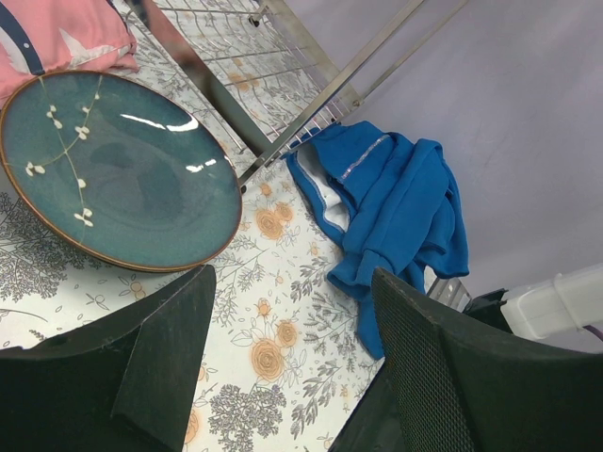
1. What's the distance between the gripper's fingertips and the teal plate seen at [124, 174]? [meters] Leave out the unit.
0.257
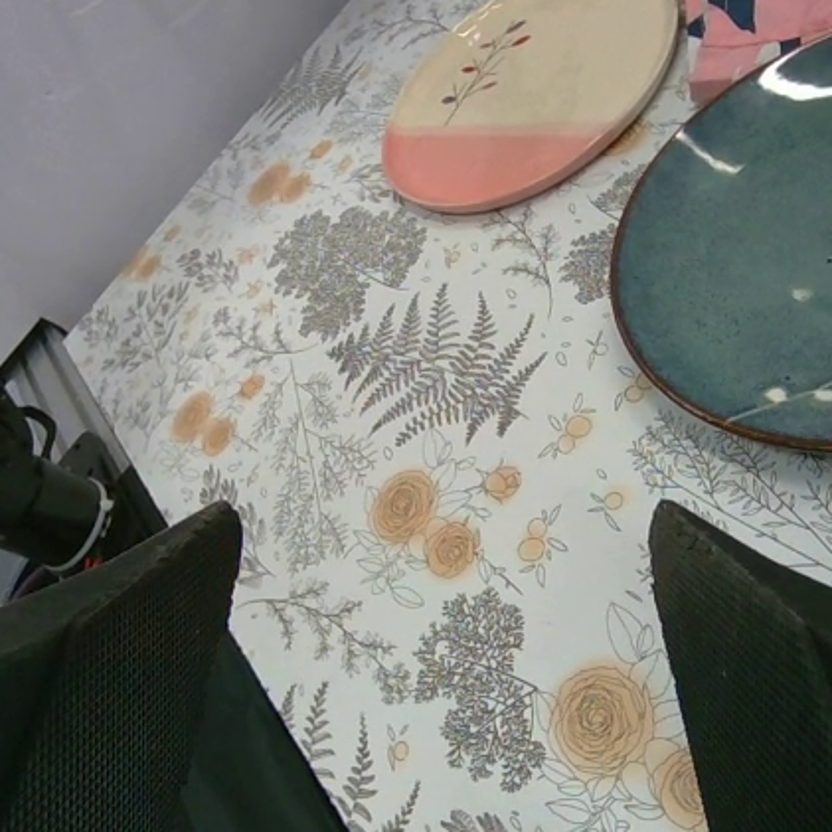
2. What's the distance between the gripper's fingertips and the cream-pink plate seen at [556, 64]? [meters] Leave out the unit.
0.420
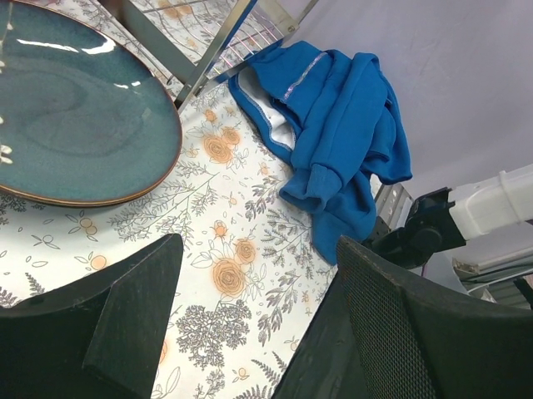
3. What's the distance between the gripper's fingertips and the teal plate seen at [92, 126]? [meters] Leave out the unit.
0.237
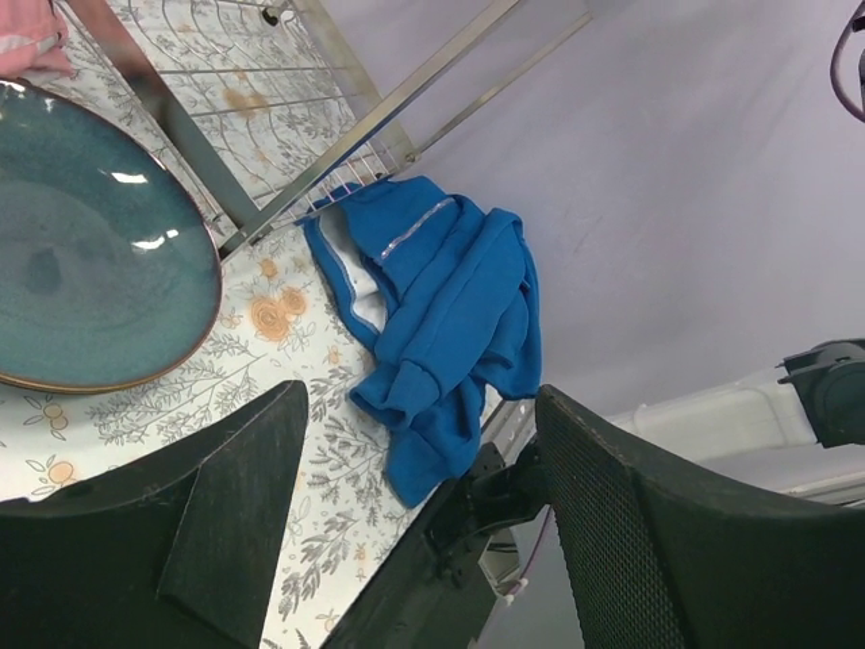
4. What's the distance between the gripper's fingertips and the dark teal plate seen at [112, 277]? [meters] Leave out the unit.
0.296
